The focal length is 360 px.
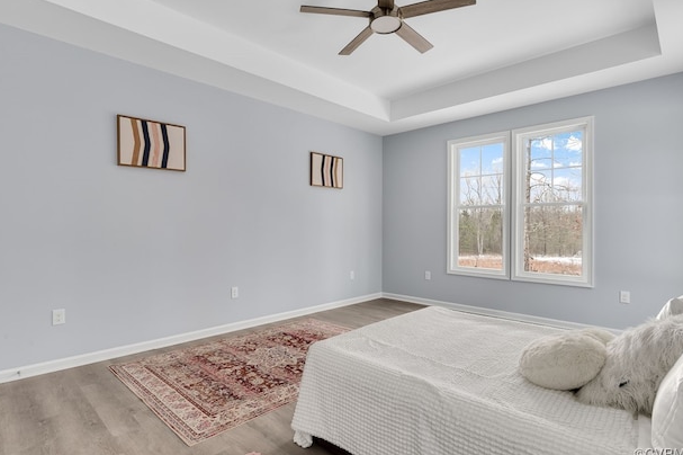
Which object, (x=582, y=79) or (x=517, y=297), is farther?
(x=517, y=297)

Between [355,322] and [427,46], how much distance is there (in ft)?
9.68

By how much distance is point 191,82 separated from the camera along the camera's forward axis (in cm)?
363

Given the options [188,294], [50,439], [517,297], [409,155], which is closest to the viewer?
[50,439]

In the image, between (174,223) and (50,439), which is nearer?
(50,439)

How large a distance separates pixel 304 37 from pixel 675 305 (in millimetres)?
3251

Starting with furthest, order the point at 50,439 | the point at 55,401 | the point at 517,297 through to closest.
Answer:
1. the point at 517,297
2. the point at 55,401
3. the point at 50,439

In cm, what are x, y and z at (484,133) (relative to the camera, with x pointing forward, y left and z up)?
(465, -184, 121)

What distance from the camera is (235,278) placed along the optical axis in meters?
3.98

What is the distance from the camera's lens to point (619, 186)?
368cm

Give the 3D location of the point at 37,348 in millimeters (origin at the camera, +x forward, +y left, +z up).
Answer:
(2790, 2318, -923)

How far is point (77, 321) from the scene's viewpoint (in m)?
2.96

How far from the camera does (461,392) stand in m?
1.39

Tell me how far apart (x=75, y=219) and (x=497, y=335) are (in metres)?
3.25

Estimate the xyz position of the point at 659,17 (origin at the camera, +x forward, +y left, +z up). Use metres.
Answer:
(2.57, -2.27, 1.50)

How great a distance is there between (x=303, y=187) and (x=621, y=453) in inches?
160

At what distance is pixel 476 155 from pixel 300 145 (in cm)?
235

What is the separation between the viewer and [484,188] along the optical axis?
4786 mm

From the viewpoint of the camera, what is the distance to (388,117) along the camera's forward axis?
4.95 metres

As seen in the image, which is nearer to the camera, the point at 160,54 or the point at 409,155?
the point at 160,54

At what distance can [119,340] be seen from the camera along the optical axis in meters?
3.18

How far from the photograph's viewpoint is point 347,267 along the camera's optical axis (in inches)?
208

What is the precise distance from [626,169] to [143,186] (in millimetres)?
4691
